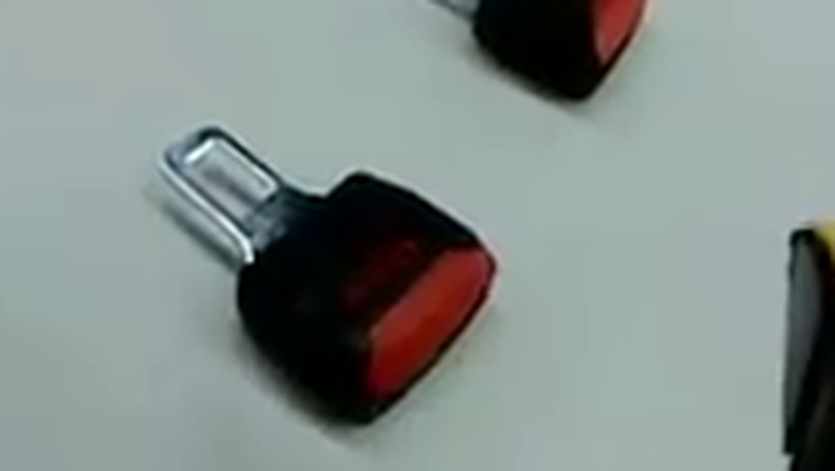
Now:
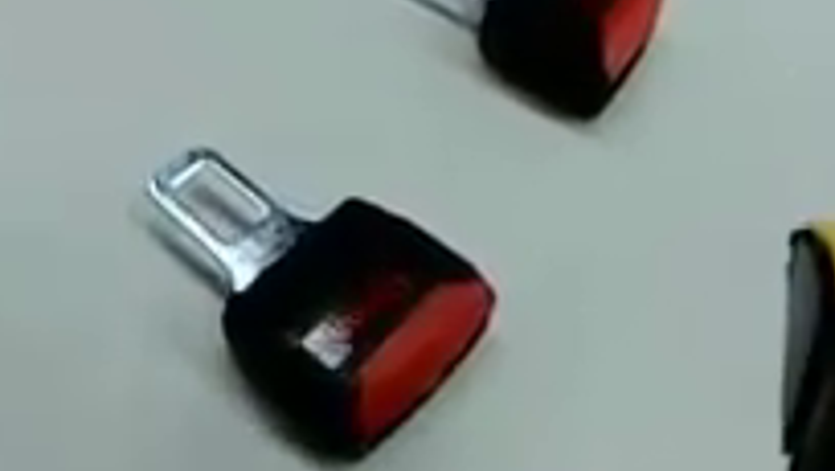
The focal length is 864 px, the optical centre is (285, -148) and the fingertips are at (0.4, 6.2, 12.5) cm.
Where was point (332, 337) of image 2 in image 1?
[342, 305]
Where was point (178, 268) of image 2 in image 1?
[189, 243]
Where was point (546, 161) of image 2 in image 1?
[542, 144]
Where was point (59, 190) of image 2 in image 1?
[66, 178]
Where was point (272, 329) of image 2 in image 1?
[283, 299]
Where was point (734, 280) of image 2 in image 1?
[729, 249]
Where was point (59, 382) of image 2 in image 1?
[72, 357]
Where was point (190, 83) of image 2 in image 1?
[192, 70]
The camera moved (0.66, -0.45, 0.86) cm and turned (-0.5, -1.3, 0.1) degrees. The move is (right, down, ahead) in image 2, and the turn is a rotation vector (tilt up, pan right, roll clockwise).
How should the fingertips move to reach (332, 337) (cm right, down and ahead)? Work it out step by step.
Same point in image 1: (342, 305)
Lens distortion: too large to triangulate
Depth by eye ≈ 15.7 cm
Right of the camera ≈ 1.0 cm
Down from the camera ≈ 9.9 cm
From the fingertips = (right, down, depth) - fingertips = (1.0, 9.9, 15.7) - (0.4, 6.2, 12.5) = (0.6, 3.7, 3.2) cm
Between the fingers? no
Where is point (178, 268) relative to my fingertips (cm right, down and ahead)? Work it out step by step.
Same point in image 1: (189, 243)
Lens distortion: too large to triangulate
Depth by eye ≈ 19.8 cm
Right of the camera ≈ -2.7 cm
Down from the camera ≈ 10.4 cm
From the fingertips = (right, down, depth) - fingertips = (-2.7, 10.4, 19.8) - (0.4, 6.2, 12.5) = (-3.1, 4.2, 7.3) cm
Between the fingers? no
